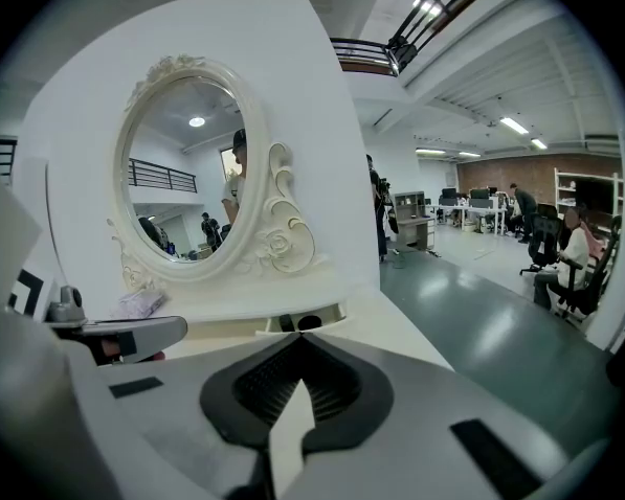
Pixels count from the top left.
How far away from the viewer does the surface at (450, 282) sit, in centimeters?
165.0
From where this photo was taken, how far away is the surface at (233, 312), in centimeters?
28.2
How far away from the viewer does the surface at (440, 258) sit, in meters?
2.325
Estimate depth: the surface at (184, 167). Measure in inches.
159.1
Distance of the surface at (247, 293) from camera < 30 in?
Yes.
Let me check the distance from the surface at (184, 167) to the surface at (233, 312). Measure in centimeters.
626.1
